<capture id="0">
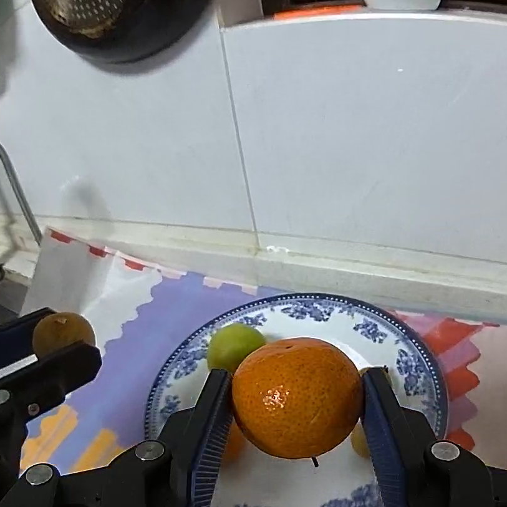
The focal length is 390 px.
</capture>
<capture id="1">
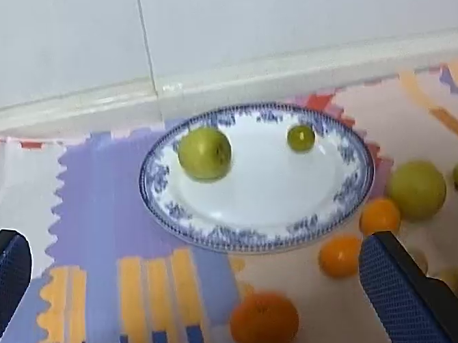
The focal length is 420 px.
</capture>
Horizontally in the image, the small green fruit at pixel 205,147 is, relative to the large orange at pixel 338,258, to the left.
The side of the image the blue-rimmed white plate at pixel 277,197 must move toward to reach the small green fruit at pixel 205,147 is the left.
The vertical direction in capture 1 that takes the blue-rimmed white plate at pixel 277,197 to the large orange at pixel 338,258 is down.
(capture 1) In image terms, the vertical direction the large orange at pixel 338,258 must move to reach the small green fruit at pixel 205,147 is up.
